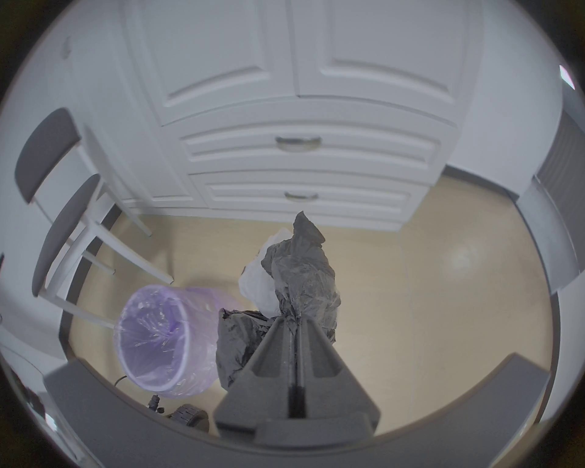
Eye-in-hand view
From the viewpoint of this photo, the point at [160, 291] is 26.4 cm away.
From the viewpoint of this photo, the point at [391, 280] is 48.3 cm away.
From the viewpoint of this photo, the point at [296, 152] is 37.7 cm away.
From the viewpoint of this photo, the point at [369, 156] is 34.8 cm away.
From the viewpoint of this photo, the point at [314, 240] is 11.7 cm away.
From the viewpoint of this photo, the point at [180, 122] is 31.7 cm away.
